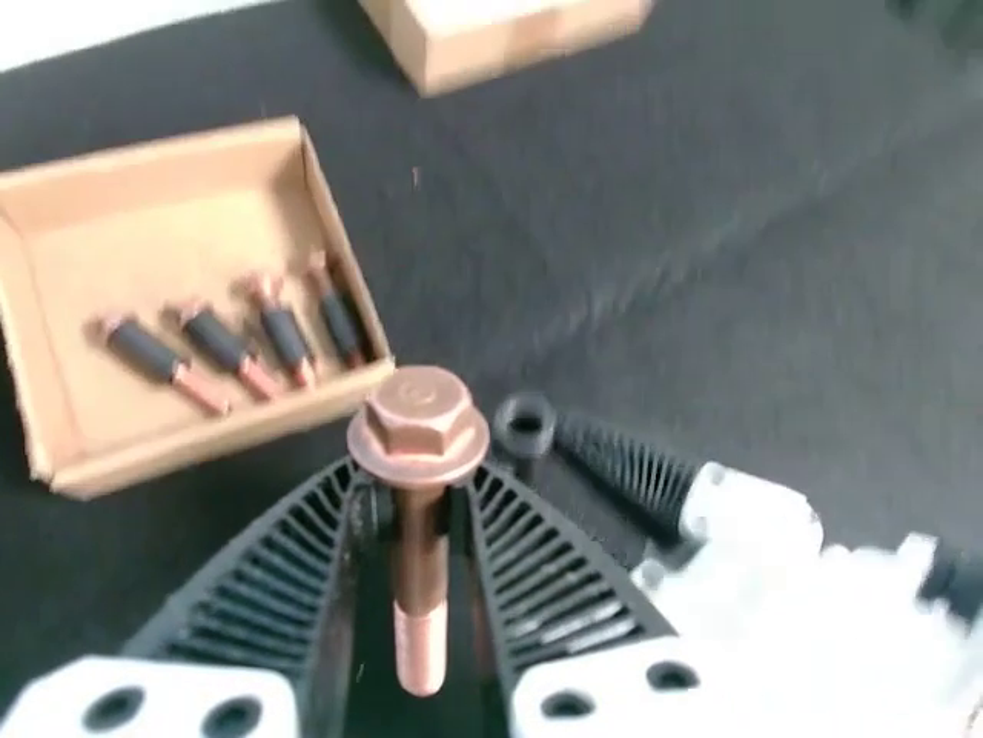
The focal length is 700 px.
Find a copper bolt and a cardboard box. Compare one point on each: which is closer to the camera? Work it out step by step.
Copper bolt: at (412, 531), depth ~ 12.4 cm
Cardboard box: at (171, 202), depth ~ 37.0 cm
Comparison: 12.4 < 37.0
Closer to the camera: copper bolt
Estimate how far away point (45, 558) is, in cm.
31.4
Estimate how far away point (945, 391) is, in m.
0.42
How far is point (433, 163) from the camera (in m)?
0.42
